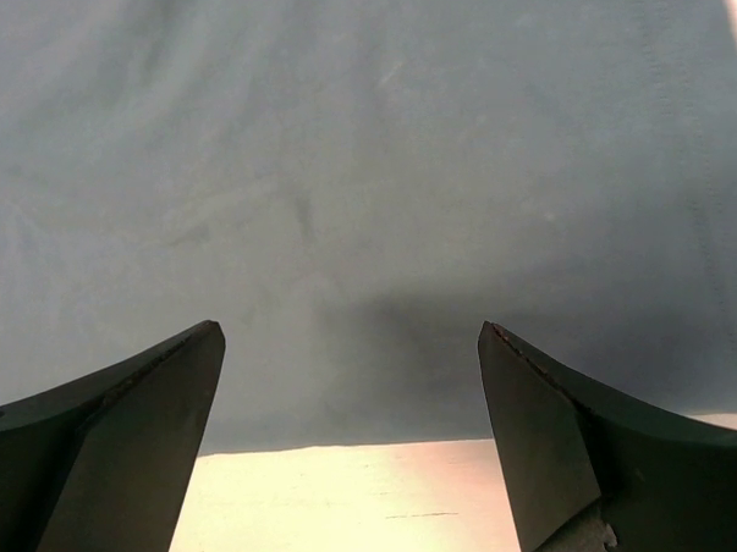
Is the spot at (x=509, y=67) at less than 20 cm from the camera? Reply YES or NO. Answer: YES
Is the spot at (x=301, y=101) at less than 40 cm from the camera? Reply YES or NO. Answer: YES
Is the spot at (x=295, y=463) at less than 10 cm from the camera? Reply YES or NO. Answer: NO
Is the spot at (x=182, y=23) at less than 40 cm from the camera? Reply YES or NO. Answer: YES
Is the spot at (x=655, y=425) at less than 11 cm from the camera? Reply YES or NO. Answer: YES
